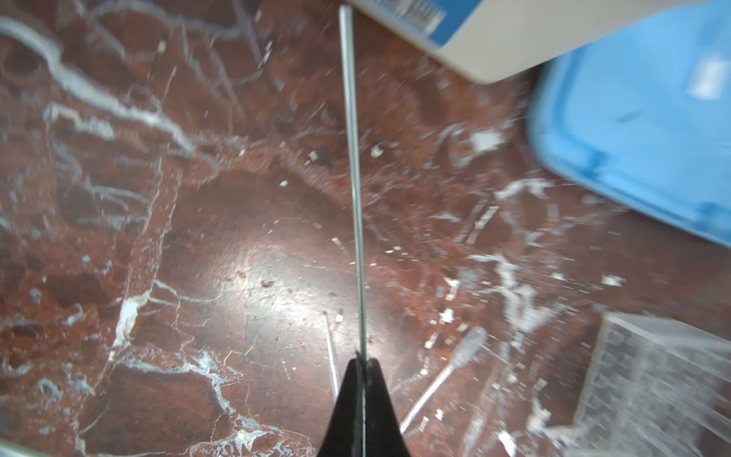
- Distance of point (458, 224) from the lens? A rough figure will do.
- The depth is 0.19 metres.
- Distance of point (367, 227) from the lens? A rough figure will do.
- The depth is 0.18 metres.
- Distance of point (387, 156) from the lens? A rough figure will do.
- The depth is 0.17 metres.
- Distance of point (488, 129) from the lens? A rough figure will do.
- The depth is 0.18 metres.
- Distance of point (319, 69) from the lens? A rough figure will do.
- The depth is 0.16 metres.
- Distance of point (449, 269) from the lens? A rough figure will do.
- The depth is 0.19 metres.
